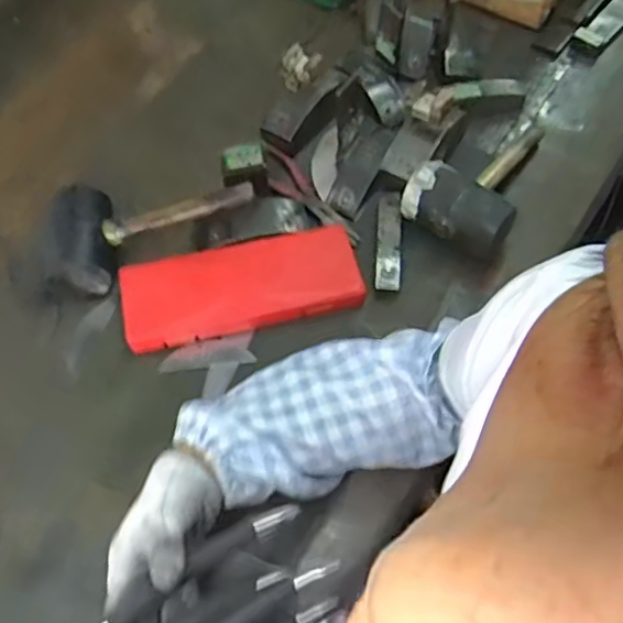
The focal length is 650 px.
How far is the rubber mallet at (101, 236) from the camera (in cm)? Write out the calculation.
Edge pixels: (54, 200), (252, 199)
Physical size ≈ 21.3 cm
Size in the image = √((252 − 54)² + (200 − 199)²) = 198 px
Distance = focal length × physical size ÷ size in the image = 650 × 21.3 ÷ 198 = 69.9 cm
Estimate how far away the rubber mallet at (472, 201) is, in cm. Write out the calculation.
Edge pixels: (536, 126), (483, 259)
Physical size ≈ 17.3 cm
Size in the image = √((536 − 483)² + (259 − 126)²) = 143 px
Distance = focal length × physical size ÷ size in the image = 650 × 17.3 ÷ 143 = 78.6 cm
